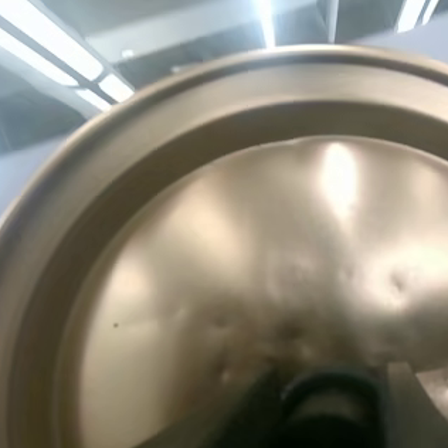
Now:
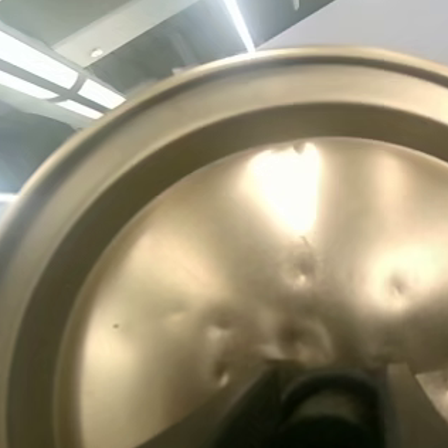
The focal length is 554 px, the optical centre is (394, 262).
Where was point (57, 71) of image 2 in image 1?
[84, 61]
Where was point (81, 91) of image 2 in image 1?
[101, 83]
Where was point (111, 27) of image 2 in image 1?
[147, 31]
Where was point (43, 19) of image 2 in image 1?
[83, 9]
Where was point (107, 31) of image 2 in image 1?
[142, 35]
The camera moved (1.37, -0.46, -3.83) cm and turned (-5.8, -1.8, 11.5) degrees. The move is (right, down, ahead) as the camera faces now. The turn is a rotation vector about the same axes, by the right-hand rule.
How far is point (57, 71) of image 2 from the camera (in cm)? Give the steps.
Match in image 1: (84, 61)
Lens distortion: too large to triangulate
Depth by eye ≈ 279.8 cm
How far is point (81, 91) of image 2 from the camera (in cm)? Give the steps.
Match in image 1: (101, 83)
Lens distortion: small
Corrected for the turn = (101, 83) rotated by (5.8, 1.8, -11.5) degrees = (78, 85)
Parallax in y = 85 - 91 = -6 px, too small to triangulate
Depth by eye ≈ 312.2 cm
